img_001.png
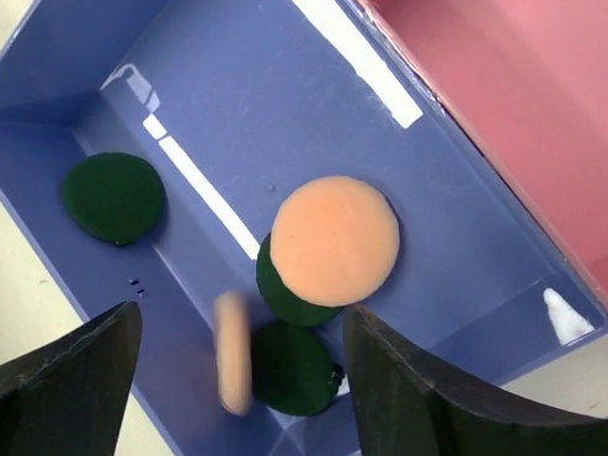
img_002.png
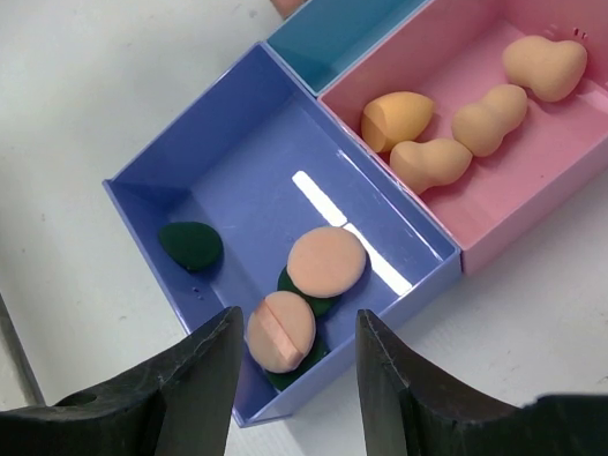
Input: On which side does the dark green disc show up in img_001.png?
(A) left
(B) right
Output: (A)
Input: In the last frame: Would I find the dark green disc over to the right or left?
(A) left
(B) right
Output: (A)
